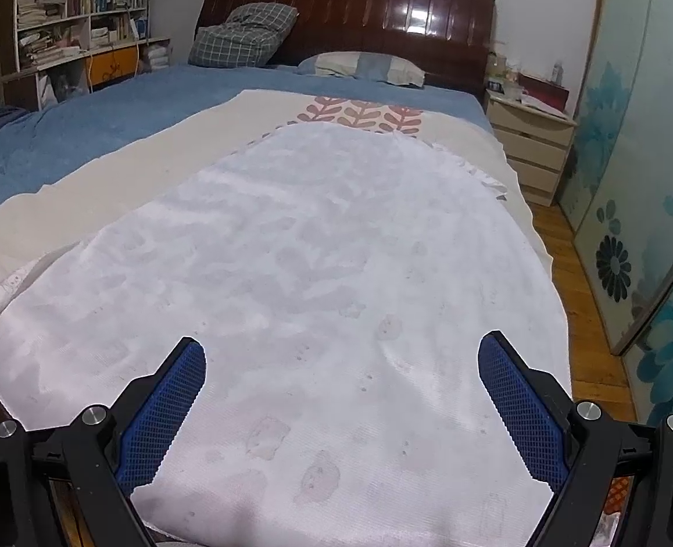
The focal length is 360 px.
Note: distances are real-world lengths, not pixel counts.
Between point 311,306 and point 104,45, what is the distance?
2.748 metres

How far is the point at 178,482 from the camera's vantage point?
170mm

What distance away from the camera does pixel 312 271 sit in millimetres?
375

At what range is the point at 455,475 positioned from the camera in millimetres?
201

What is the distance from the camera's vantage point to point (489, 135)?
1.009 meters

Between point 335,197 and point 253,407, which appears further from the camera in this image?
point 335,197

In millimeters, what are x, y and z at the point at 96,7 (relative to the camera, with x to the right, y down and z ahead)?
(-1719, -1827, 1571)

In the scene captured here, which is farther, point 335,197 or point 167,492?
point 335,197

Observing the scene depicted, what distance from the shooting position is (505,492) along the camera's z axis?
194 mm

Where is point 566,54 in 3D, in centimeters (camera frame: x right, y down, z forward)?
(139.1, -128.5, 152.7)

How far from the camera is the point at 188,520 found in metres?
0.157

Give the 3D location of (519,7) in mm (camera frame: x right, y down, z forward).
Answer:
(1081, -1535, 1468)

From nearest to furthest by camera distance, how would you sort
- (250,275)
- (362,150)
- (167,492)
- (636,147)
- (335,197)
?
(167,492) → (250,275) → (335,197) → (362,150) → (636,147)

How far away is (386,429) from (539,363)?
0.186 metres

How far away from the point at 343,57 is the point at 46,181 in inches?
63.46

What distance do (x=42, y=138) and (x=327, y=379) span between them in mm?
1186

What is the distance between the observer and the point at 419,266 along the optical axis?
15.66 inches

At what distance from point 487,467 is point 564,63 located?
231.6 cm

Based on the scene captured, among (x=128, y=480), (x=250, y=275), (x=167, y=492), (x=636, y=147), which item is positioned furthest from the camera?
(x=636, y=147)

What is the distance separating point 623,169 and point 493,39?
1129mm

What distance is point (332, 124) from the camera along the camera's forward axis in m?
0.818

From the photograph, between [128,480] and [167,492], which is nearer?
[128,480]

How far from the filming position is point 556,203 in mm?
1841
